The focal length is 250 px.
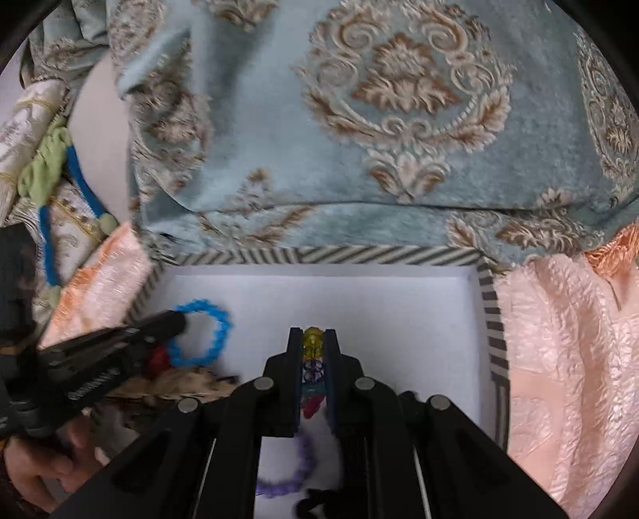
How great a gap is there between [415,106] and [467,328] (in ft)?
0.635

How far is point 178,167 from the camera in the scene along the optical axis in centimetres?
30.0

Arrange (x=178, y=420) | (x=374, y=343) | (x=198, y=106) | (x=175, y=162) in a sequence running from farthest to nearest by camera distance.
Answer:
1. (x=175, y=162)
2. (x=198, y=106)
3. (x=374, y=343)
4. (x=178, y=420)

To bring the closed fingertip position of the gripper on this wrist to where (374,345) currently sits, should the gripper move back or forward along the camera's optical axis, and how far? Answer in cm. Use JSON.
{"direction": "forward", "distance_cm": 3.5}

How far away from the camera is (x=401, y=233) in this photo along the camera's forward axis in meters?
0.215

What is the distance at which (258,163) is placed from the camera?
26.0cm

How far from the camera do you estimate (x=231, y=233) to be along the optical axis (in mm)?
279

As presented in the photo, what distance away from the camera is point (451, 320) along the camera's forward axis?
15.7 centimetres

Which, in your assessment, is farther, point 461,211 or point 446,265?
point 461,211

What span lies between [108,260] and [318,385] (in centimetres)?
49.6

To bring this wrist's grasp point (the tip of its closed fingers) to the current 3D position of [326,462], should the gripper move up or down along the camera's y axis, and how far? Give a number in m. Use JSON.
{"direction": "down", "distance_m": 0.084}

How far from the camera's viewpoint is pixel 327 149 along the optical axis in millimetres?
220

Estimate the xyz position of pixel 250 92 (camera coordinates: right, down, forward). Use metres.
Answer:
(-0.066, -0.205, 0.217)

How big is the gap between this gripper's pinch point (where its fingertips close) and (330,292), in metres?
0.077

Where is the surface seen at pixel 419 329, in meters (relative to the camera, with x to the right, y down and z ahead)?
(0.081, 0.041, 0.162)

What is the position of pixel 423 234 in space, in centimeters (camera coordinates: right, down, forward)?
(10.7, -3.6, 20.7)

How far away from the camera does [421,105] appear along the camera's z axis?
16.5 centimetres

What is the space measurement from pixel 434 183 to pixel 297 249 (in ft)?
0.462

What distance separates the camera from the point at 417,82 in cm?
15.4

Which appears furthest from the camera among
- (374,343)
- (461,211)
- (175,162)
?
(175,162)

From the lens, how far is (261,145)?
24.8 centimetres

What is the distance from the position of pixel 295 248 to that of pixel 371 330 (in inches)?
3.45

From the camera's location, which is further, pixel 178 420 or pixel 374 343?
pixel 374 343

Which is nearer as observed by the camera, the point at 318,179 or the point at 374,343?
the point at 374,343

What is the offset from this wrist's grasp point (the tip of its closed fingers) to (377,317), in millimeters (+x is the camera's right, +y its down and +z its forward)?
(51, -3, 48)

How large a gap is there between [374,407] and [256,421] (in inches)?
1.36

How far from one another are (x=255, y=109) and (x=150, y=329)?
9.64 inches
